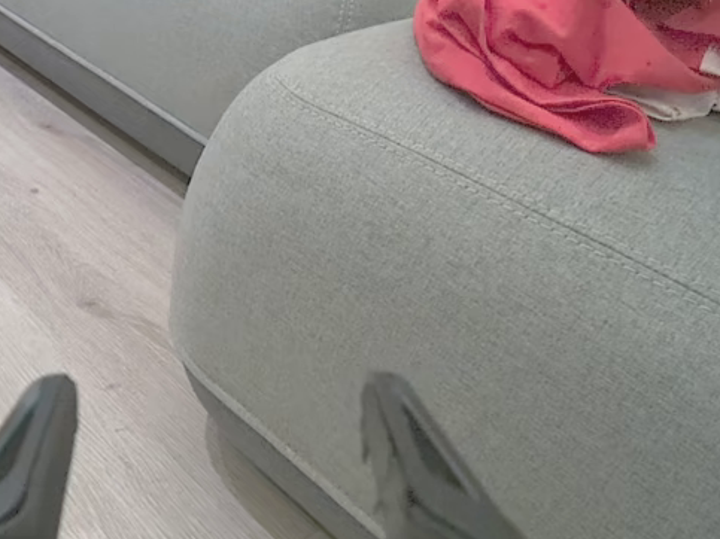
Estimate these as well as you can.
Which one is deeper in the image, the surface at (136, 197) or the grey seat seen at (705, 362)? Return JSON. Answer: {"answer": "surface at (136, 197)"}
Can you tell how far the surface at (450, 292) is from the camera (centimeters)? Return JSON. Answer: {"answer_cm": 38}
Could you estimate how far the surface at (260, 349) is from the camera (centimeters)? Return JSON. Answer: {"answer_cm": 48}
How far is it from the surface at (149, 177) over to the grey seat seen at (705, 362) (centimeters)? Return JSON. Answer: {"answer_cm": 81}
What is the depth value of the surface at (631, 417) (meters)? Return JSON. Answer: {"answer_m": 0.34}
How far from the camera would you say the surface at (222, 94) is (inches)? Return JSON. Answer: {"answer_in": 32}
